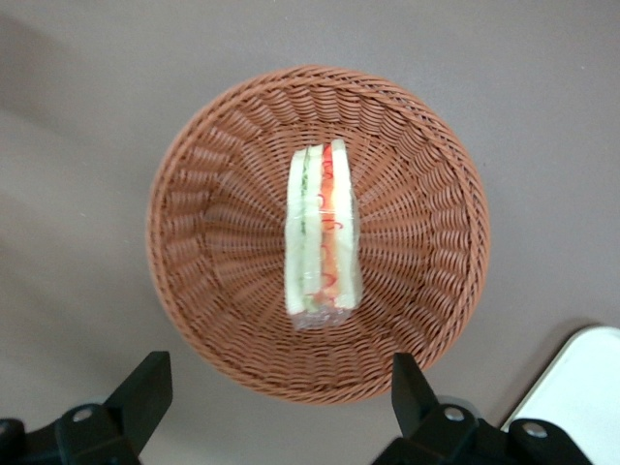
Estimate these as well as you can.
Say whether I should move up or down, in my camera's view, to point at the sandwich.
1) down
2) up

2

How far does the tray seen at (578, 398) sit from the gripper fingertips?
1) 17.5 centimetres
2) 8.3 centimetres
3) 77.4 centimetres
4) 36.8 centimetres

4

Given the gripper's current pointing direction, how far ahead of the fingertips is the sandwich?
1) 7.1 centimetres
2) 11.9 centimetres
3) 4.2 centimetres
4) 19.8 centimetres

2

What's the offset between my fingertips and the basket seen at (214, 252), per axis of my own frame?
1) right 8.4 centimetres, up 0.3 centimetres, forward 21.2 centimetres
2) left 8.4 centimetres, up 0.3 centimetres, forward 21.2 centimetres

2

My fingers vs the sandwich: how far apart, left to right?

Right 2.0 centimetres.

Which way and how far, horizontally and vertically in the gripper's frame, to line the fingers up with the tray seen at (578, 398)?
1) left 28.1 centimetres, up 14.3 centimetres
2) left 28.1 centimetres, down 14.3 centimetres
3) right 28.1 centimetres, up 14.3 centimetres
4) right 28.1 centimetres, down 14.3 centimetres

4

